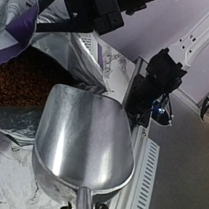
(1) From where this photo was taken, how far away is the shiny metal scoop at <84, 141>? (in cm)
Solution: 14.1
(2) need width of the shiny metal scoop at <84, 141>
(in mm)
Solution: 60
